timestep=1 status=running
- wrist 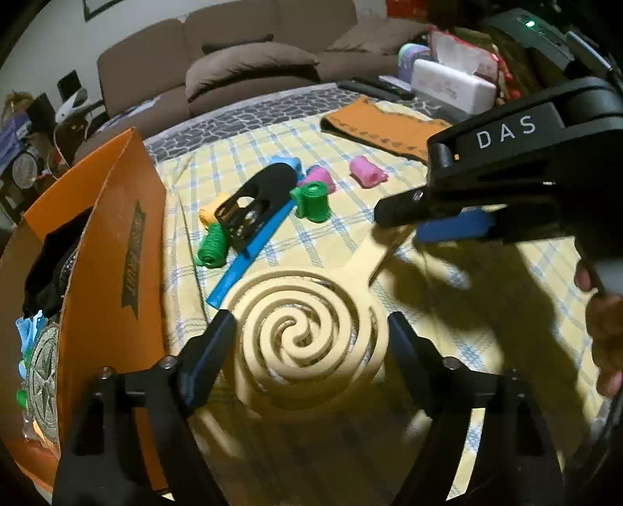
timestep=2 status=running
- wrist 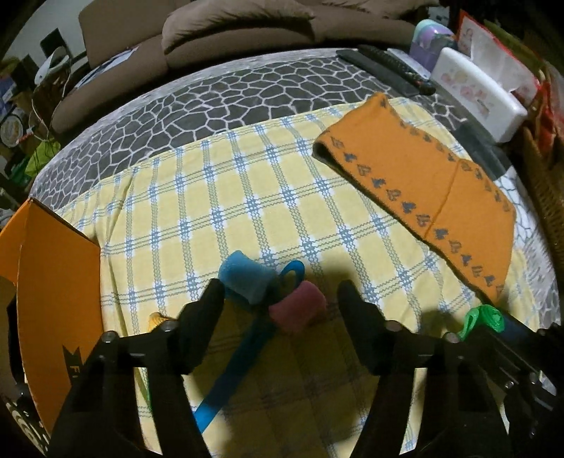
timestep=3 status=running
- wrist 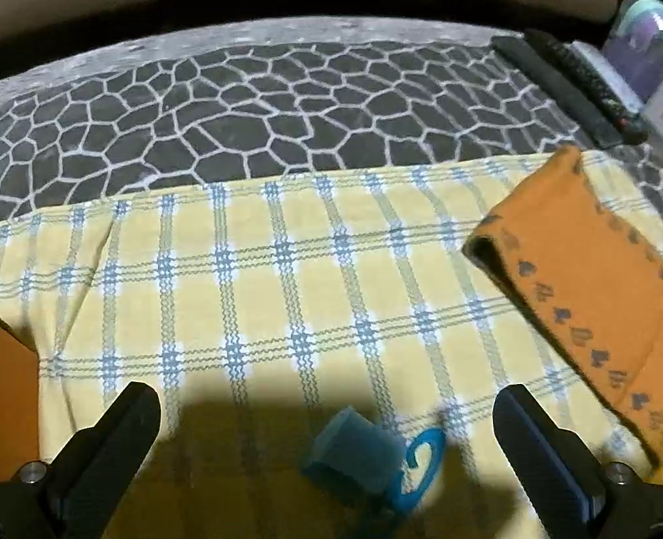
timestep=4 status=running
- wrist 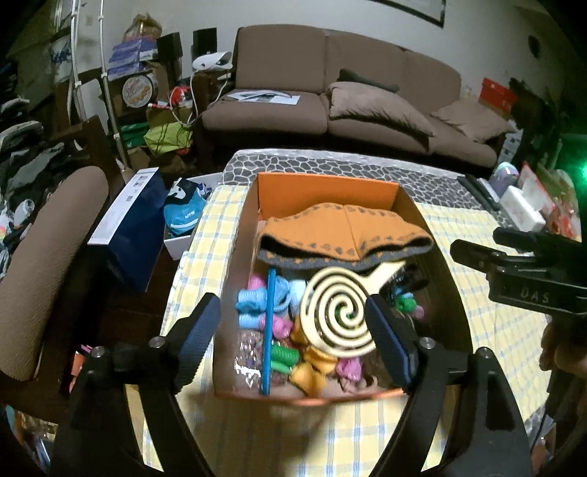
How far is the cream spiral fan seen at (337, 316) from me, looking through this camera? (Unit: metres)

Approximately 0.200m

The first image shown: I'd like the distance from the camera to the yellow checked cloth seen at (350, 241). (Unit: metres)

Approximately 0.180m

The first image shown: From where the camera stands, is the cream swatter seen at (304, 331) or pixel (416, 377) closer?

Pixel (416, 377)

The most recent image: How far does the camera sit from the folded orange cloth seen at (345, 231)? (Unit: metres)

Approximately 0.295m

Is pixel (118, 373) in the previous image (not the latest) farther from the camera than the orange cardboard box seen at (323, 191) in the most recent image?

No

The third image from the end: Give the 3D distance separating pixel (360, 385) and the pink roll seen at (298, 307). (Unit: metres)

Approximately 0.072m

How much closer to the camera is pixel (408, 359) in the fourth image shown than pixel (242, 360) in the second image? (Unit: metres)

0.055m

